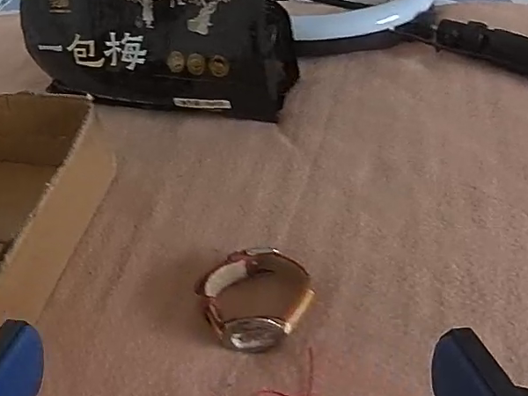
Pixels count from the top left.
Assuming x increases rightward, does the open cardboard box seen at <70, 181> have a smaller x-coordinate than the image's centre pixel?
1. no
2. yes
2

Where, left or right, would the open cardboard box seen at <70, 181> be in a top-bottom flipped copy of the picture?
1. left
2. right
1

